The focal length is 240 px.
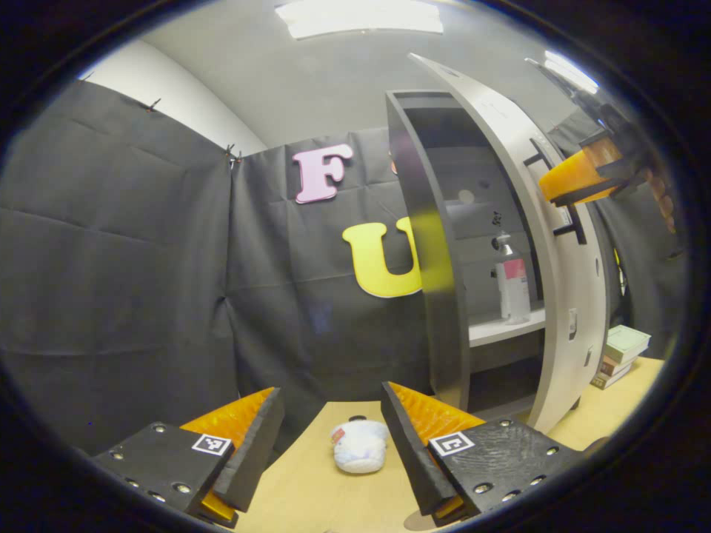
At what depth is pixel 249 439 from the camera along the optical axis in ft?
0.236

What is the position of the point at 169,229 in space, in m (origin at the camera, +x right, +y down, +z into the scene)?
(-0.672, -0.160, 0.662)

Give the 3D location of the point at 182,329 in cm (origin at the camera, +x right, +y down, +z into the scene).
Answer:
(-58.8, 24.7, 62.9)

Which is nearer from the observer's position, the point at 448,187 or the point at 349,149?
the point at 448,187

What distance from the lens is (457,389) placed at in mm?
364

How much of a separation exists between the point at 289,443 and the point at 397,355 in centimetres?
77.2

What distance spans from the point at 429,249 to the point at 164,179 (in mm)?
976

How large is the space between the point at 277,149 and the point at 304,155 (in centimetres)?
19.1

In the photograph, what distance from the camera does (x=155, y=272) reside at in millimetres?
578

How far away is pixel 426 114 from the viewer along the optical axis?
49.4 centimetres

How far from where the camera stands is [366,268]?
88.8 centimetres

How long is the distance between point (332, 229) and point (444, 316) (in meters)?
0.629

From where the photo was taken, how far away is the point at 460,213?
70.0 cm

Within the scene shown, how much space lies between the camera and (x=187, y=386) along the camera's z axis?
554 mm

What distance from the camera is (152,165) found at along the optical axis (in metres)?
0.572

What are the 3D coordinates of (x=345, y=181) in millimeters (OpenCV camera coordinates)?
(-39, -435, 1008)

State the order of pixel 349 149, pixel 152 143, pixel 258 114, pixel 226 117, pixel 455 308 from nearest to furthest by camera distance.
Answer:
pixel 455 308 → pixel 152 143 → pixel 349 149 → pixel 226 117 → pixel 258 114

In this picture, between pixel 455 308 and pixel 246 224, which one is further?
pixel 246 224

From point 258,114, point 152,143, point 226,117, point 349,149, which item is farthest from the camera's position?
point 258,114

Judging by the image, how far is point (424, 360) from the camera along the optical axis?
2.640 ft

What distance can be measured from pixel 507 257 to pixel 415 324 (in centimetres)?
49.4

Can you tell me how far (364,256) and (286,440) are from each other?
1078 millimetres

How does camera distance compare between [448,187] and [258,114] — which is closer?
[448,187]
